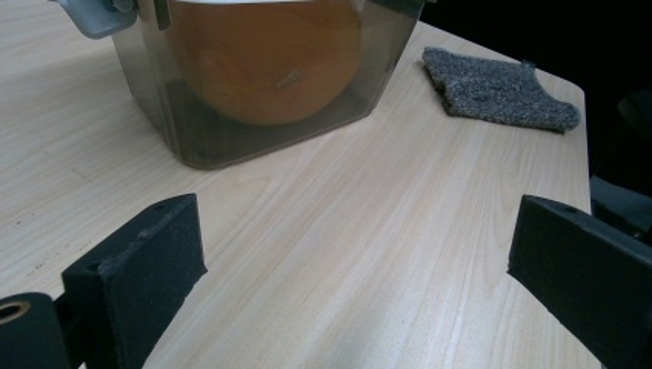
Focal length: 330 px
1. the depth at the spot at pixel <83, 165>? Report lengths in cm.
22.0 cm
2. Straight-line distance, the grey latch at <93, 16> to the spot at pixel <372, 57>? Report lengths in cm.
18.1 cm
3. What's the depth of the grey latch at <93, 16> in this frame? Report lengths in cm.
14.6 cm
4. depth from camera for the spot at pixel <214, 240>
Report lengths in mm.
201 mm
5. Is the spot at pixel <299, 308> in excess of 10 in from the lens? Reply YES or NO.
NO
